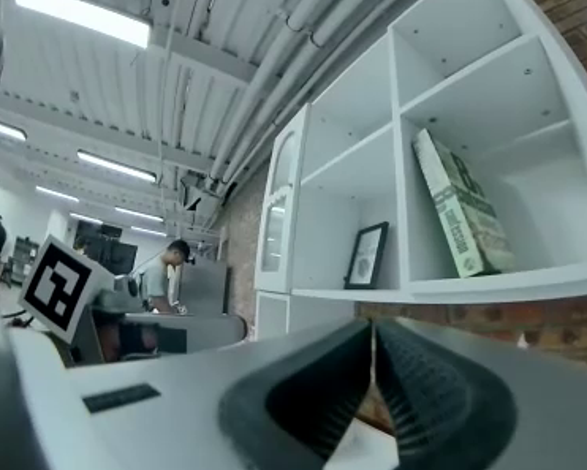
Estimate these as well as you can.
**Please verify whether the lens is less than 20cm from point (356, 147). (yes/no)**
No.

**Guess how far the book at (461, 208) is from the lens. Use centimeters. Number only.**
26.0

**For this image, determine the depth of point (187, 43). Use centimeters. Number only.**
150.0

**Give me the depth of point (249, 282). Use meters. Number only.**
2.165

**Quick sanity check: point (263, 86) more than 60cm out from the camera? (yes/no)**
Yes.

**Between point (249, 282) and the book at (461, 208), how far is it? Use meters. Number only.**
2.048

